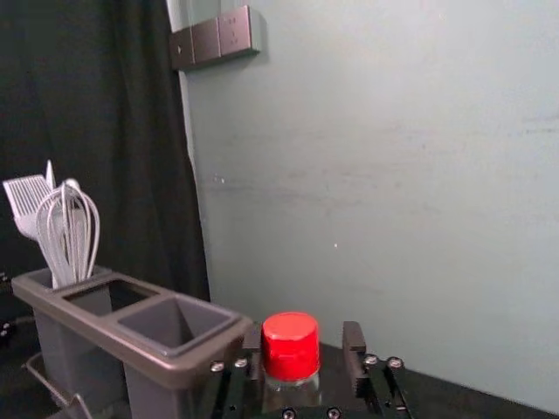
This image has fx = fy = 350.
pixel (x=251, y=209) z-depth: 88.1 cm
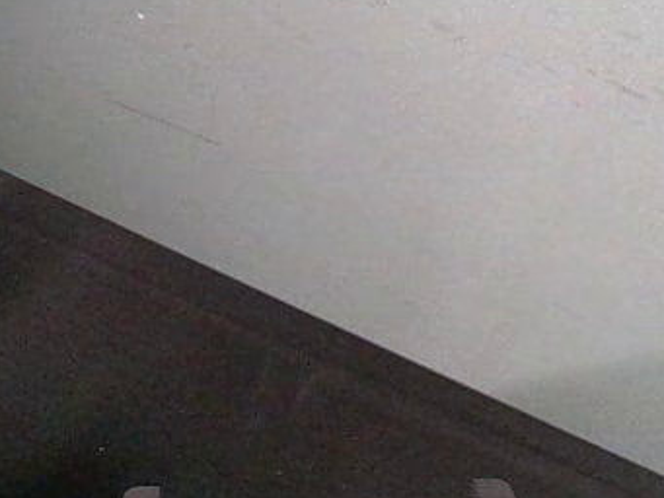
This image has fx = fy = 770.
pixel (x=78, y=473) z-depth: 27.9 cm
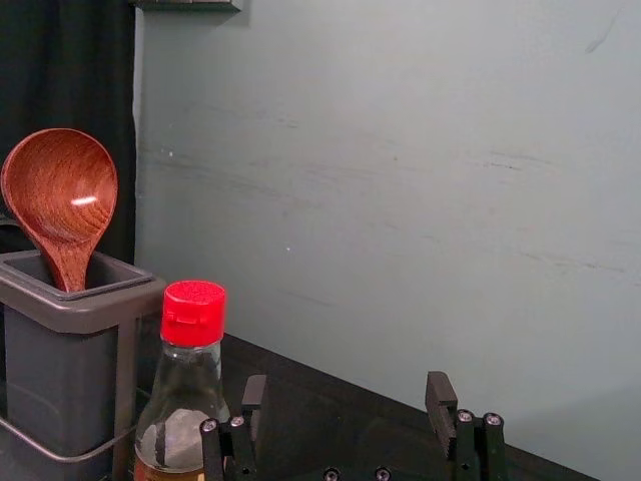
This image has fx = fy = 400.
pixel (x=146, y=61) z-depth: 86.9 cm
